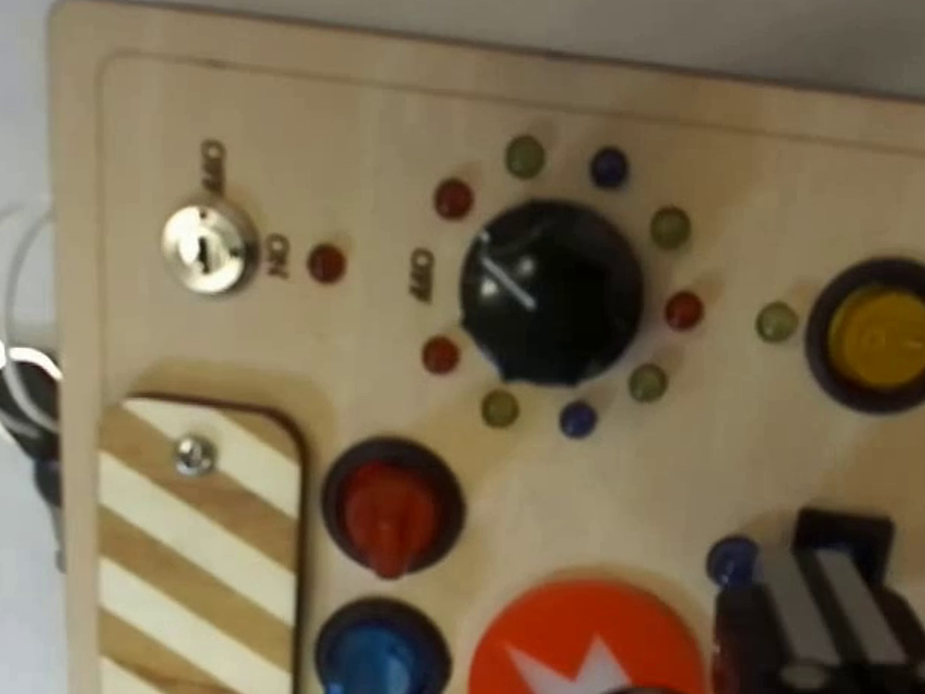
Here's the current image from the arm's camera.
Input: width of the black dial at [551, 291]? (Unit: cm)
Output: Best guess: 2.6 cm.
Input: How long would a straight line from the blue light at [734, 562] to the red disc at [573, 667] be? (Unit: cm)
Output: I'd say 3.2 cm.
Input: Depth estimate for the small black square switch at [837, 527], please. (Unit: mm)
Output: That's 171 mm.
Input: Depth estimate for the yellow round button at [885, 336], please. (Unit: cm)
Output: It's 16.1 cm away.
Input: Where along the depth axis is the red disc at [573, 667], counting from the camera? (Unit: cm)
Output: 18.1 cm, roughly.
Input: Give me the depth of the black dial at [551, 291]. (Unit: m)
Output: The camera is 0.154 m from the black dial at [551, 291].
